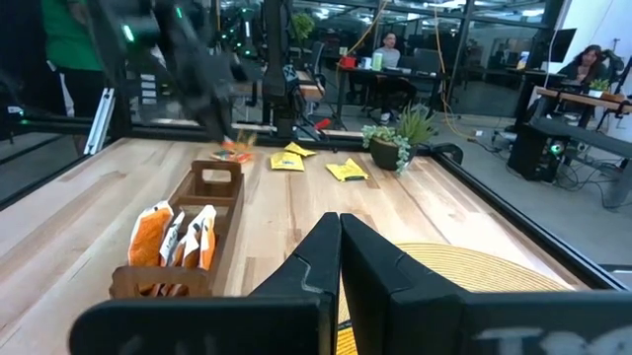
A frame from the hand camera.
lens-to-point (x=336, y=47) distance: 14.0 ft.
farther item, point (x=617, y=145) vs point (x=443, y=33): Point (x=443, y=33).
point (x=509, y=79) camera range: 14.4 ft.
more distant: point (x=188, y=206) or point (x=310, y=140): Point (x=310, y=140).
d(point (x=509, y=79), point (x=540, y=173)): 6.1 ft.
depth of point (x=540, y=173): 10.3 ft.
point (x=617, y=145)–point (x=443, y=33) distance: 8.2 ft.
